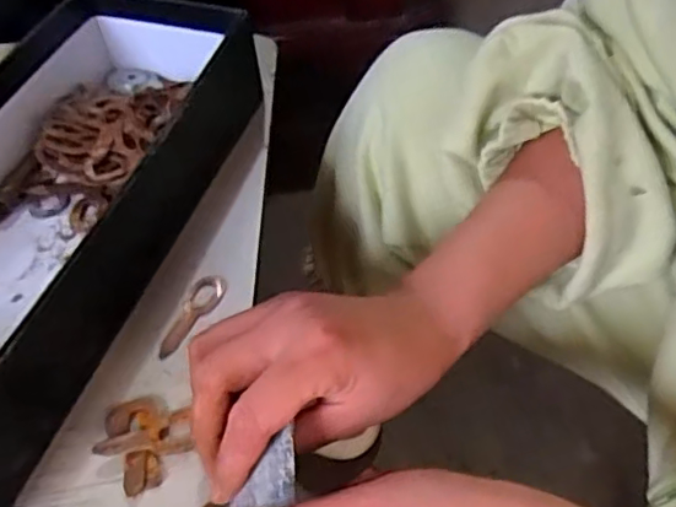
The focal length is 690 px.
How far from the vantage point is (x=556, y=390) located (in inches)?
31.13

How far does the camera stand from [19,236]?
1.414ft

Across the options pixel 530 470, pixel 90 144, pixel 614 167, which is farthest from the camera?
pixel 530 470

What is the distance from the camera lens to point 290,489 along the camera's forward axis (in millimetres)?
290

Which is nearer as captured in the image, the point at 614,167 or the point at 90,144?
the point at 614,167

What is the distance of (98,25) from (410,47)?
0.741ft

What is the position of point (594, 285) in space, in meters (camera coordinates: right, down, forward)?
(0.155, 0.020, 0.404)

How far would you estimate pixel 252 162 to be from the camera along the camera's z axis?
0.466m

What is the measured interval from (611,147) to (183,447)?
257 millimetres

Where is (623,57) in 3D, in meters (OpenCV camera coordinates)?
(0.150, -0.101, 0.361)

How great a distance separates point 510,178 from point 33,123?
294 millimetres

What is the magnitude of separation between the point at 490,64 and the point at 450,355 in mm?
165

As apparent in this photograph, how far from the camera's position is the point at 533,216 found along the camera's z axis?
0.364m

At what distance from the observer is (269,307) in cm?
32.1

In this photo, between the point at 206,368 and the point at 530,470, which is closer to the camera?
the point at 206,368

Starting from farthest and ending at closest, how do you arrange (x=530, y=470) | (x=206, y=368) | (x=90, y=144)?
(x=530, y=470), (x=90, y=144), (x=206, y=368)

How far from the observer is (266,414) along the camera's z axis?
11.38 inches

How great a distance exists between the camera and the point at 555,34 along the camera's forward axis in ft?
1.183

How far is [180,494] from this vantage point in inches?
12.57

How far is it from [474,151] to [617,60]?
0.091 m

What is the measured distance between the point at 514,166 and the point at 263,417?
0.207 m

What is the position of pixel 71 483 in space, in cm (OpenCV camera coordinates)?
(-12.5, 11.0, 32.8)
